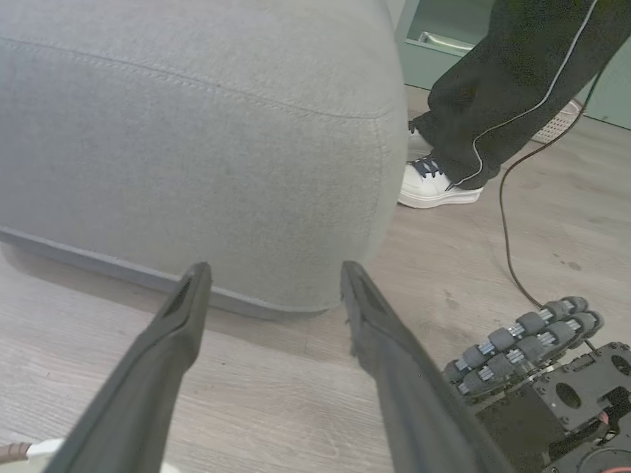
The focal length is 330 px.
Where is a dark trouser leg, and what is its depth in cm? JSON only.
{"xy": [503, 81], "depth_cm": 59.5}
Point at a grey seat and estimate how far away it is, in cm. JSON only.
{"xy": [158, 135], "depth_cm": 26.6}
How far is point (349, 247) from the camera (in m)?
0.317
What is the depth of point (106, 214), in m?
0.329
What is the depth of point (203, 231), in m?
0.314
